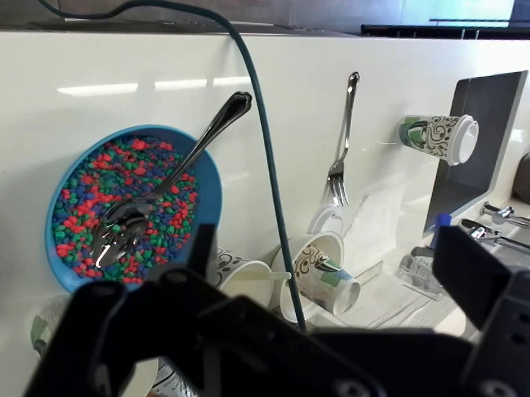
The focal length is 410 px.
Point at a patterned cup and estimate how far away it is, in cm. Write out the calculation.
Position in the image: (440, 135)
Edges: (438, 116), (438, 157)
Size in pixels = 157 − 116 = 41 px
Actual size ≈ 7.5 cm
Distance from the camera = focal length × actual size / size in pixels = 410 × 7.5 / 41 = 75.0 cm
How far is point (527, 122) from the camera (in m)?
1.492
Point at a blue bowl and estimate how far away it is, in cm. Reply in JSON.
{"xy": [168, 131], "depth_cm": 36.0}
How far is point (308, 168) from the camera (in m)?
0.627
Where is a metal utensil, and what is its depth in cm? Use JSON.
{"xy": [121, 226], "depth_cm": 38.8}
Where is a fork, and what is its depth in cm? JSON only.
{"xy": [335, 177], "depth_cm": 68.7}
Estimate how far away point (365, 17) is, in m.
1.746
